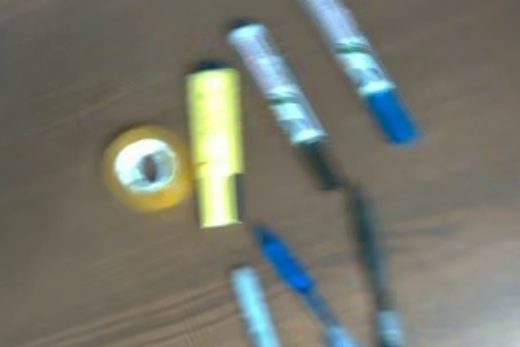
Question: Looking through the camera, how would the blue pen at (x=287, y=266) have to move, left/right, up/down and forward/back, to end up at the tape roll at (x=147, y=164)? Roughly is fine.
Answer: Left 10 cm, up 7 cm, forward 2 cm

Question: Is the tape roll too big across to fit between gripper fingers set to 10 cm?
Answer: No

